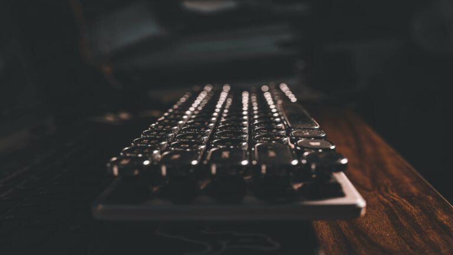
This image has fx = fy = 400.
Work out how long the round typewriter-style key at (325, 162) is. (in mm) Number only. 18
